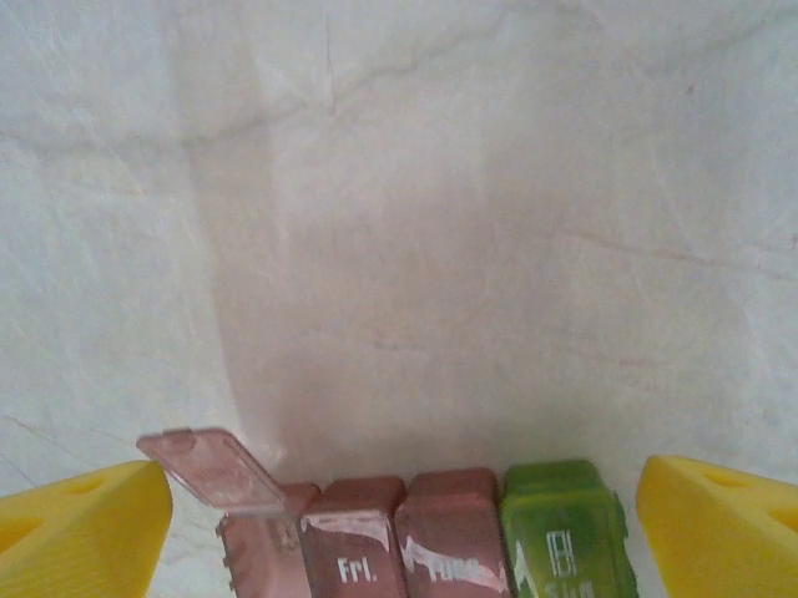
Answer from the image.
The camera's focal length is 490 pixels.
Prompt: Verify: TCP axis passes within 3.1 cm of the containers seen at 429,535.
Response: No.

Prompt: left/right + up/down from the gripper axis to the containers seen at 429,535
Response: Right by 0.8 cm, down by 4.4 cm.

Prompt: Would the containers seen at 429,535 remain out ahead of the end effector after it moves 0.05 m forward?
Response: No.

